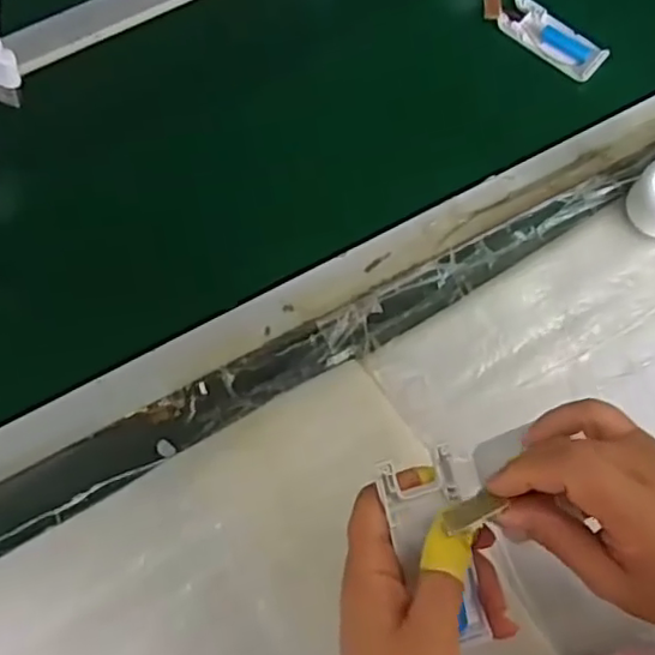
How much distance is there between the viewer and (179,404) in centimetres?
58.2

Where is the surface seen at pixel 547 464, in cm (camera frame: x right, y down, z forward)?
(9.5, 5.9, 29.3)

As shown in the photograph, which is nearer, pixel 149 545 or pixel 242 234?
pixel 149 545

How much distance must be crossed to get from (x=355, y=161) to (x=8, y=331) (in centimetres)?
44.7

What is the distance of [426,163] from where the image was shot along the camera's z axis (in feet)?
2.88

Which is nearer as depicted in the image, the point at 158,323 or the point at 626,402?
the point at 626,402

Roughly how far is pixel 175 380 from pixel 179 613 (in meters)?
0.18

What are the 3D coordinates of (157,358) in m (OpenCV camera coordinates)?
(-0.138, 0.025, 0.588)

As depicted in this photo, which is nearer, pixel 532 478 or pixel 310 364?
pixel 532 478

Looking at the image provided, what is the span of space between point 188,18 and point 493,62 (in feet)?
1.15

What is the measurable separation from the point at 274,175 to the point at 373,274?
351 mm

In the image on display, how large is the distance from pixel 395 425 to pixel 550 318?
0.514 ft

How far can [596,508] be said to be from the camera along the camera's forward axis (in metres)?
0.28

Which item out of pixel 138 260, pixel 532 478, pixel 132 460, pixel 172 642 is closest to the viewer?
pixel 532 478

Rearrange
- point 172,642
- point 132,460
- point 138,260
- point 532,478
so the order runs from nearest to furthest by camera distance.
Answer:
1. point 532,478
2. point 172,642
3. point 132,460
4. point 138,260

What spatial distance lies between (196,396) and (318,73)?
46.7 centimetres

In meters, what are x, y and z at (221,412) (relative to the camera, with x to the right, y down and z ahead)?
(-0.085, 0.068, 0.578)

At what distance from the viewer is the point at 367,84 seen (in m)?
0.85

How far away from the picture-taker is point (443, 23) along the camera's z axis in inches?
31.25

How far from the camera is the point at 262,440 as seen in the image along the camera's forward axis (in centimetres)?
56.7

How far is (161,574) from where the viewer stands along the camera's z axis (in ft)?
1.75

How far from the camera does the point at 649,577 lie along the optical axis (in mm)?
286

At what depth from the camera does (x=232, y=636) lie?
530mm
